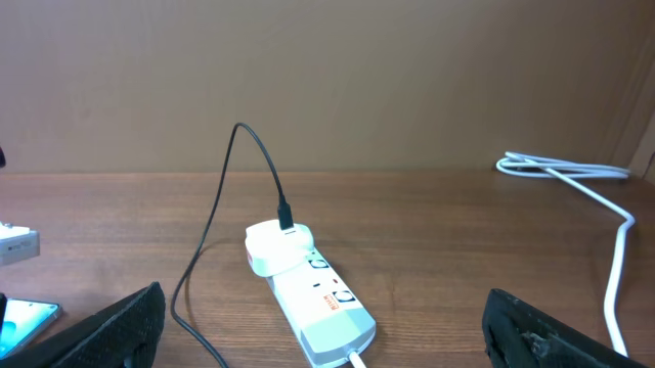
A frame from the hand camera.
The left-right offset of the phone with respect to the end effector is 286mm to the left.
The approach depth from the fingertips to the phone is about 164mm.
